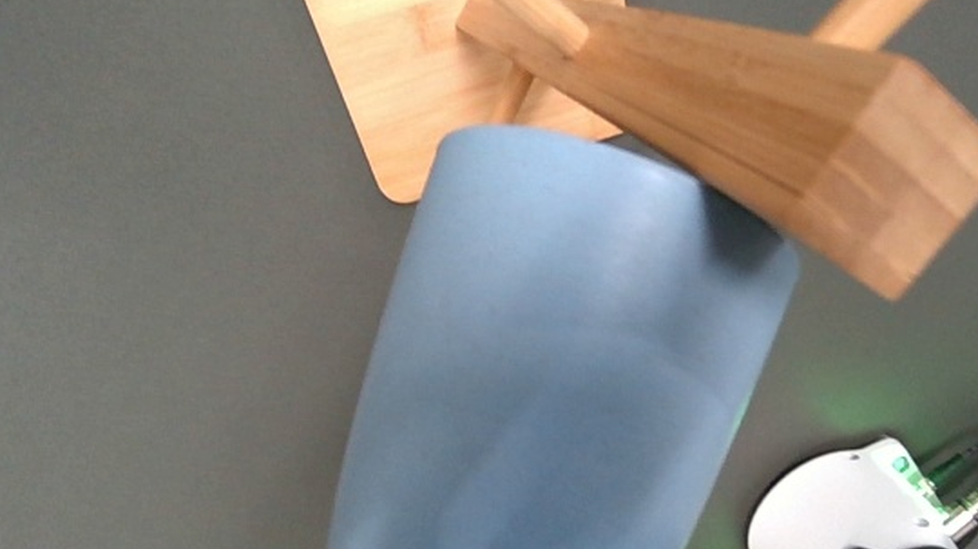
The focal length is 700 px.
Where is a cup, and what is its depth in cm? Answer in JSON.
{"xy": [560, 446], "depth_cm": 11.5}
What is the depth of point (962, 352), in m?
0.579
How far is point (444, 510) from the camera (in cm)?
11.9
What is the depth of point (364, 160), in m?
0.394
